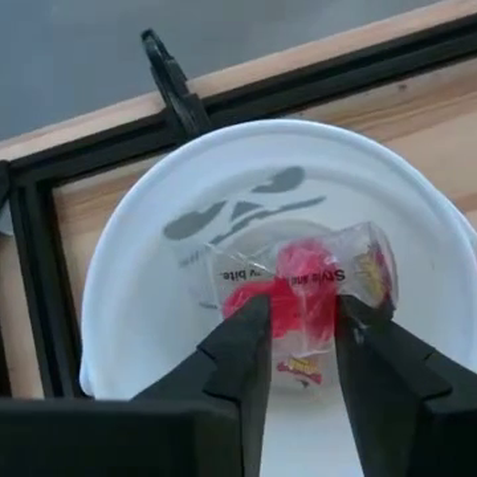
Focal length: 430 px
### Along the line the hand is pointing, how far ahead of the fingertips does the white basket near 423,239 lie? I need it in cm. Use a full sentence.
Looking down the gripper's axis, the fingertips are behind the white basket near 423,239 by 7.0 cm.

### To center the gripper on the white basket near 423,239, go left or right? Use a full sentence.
The white basket near 423,239 lies to the gripper's right.

